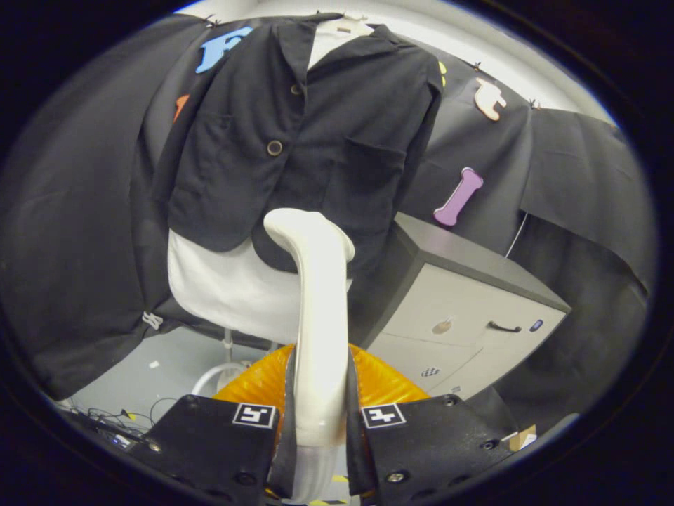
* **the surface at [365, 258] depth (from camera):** 15 inches
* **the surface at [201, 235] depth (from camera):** 13 inches
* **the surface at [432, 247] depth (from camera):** 13 inches
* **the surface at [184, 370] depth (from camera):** 29 inches
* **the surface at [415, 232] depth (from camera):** 15 inches
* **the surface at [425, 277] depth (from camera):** 12 inches
